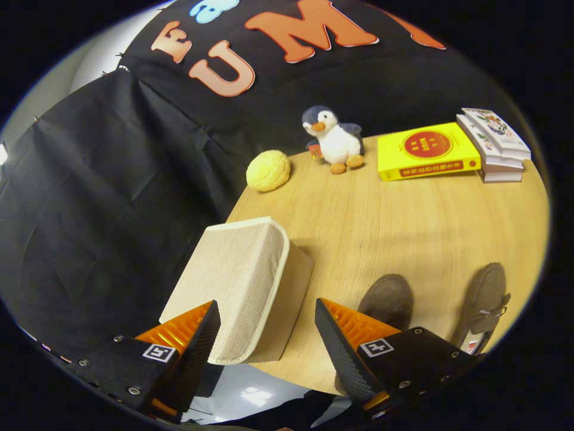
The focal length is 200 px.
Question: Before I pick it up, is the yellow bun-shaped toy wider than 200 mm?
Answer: no

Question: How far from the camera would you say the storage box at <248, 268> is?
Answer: From the look of it, the storage box at <248, 268> is 261 mm from the camera.

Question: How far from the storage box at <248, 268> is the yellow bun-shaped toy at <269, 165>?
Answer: The yellow bun-shaped toy at <269, 165> and the storage box at <248, 268> sit about 466 mm from each other.

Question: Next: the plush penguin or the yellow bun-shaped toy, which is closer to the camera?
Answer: In the comparison between the plush penguin and the yellow bun-shaped toy, the closer to the camera is the plush penguin.

